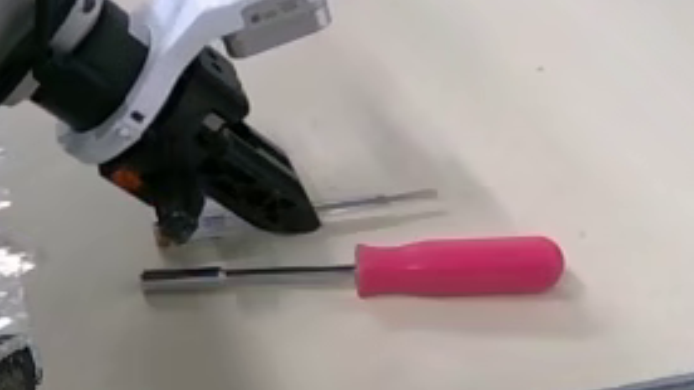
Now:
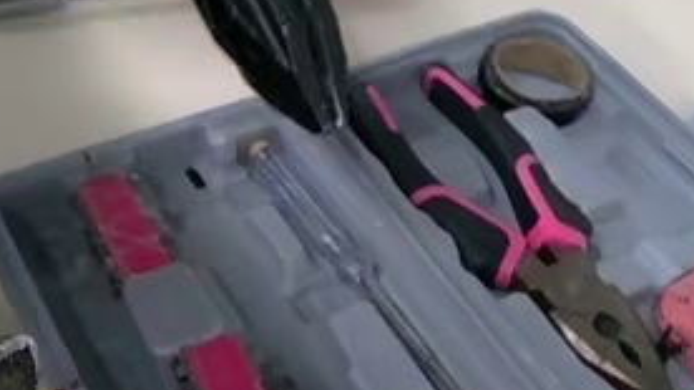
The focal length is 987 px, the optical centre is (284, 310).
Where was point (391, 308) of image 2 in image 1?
out of view
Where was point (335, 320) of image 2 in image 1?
out of view
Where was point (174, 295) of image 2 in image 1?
out of view
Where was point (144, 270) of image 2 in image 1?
out of view
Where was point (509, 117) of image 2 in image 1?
out of view
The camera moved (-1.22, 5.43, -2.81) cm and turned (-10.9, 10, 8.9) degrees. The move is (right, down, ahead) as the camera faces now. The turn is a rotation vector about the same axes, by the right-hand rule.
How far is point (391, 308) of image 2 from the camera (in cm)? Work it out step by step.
Same point in image 1: out of view, so can't triangulate
Depth by eye ≈ 30.3 cm
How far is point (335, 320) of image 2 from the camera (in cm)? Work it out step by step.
Same point in image 1: out of view, so can't triangulate
Depth by eye ≈ 29.9 cm
